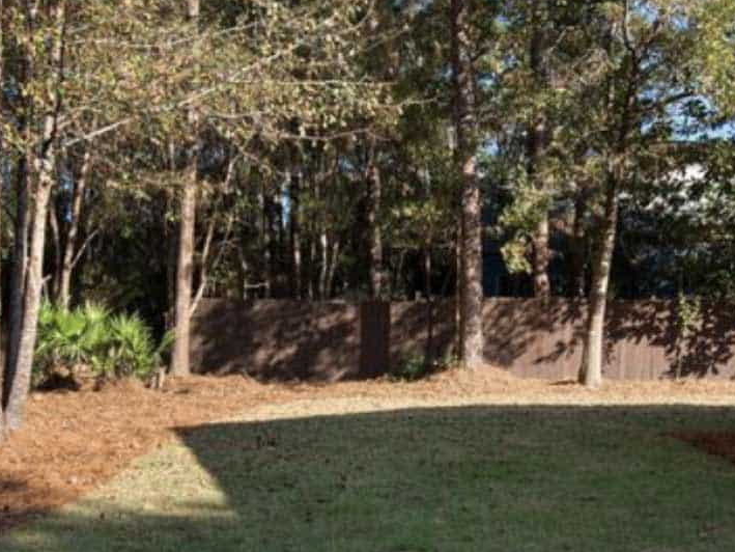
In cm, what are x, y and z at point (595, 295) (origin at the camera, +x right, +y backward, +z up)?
(384, -1805, -32)

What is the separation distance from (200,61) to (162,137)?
306 centimetres

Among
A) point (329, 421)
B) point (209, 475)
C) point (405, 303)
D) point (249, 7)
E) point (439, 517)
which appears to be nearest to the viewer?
point (439, 517)

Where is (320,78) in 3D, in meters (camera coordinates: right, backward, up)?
(-0.50, -12.58, 2.26)

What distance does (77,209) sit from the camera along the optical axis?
16.7 metres

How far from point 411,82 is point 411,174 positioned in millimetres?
1721

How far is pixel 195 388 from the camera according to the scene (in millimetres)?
16193

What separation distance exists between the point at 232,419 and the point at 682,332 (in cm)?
996

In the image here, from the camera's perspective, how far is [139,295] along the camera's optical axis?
20780 millimetres

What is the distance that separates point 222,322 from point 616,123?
7.61 m

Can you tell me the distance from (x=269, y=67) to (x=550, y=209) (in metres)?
8.33

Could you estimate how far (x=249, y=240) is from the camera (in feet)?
69.0

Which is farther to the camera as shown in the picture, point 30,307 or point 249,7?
point 249,7

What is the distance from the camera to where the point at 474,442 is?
32.3 ft

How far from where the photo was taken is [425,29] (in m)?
18.8

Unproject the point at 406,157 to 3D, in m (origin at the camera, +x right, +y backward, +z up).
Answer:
(0.73, -19.11, 2.08)

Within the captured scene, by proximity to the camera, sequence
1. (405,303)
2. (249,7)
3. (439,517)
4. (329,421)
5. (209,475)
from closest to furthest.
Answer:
(439,517) → (209,475) → (329,421) → (249,7) → (405,303)

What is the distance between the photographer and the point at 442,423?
37.6 feet

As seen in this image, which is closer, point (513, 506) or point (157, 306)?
point (513, 506)

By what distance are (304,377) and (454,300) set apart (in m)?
2.96

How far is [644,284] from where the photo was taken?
20601 millimetres

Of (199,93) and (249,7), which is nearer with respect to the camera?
(199,93)

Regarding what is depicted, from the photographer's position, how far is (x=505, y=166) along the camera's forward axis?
58.4 feet
